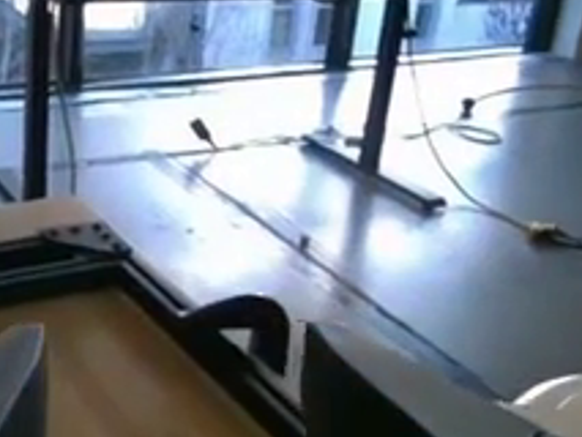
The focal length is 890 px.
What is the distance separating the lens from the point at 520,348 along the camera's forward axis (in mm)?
2531

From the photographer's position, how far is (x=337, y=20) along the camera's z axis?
4.43 metres

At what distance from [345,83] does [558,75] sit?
57.23 inches

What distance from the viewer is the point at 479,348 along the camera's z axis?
98.30 inches

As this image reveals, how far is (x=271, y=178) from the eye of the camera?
11.185 feet

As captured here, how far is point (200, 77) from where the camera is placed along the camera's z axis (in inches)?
162.42

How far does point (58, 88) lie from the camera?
147.16 inches

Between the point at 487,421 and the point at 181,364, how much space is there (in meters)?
0.56

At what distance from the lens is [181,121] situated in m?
3.79

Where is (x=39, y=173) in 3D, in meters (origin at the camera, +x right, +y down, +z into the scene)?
(-0.786, -0.141, 2.679)

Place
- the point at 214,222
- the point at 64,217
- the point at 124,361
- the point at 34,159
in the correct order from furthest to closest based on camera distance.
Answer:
the point at 214,222 > the point at 34,159 > the point at 64,217 > the point at 124,361

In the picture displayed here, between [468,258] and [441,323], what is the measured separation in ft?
1.58

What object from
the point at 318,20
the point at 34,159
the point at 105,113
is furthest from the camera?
the point at 318,20

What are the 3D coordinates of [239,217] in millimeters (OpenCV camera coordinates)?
(-186, -5, 3050)

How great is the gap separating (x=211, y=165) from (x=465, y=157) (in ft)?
3.63

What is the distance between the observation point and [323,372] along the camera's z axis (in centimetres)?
10.0

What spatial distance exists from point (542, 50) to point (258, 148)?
8.580 ft

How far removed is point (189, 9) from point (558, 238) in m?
1.83

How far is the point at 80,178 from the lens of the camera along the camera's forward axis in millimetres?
3134

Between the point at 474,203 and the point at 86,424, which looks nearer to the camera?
the point at 86,424

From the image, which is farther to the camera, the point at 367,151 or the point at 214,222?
the point at 367,151

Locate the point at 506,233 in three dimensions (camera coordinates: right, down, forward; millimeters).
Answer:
(716, 49, 3252)
